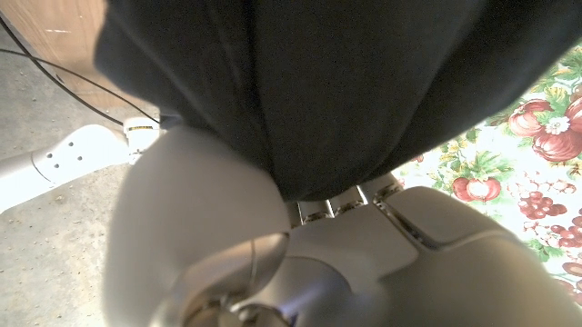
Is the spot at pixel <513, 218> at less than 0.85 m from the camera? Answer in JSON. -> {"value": true}
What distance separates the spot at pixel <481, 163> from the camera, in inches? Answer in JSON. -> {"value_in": 19.4}
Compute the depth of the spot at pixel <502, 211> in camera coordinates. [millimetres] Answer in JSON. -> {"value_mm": 471}
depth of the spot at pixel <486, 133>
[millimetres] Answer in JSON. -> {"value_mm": 476}
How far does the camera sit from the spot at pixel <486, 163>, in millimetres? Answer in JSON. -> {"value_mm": 484}
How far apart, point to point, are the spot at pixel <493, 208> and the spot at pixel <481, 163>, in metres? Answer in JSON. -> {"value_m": 0.103}
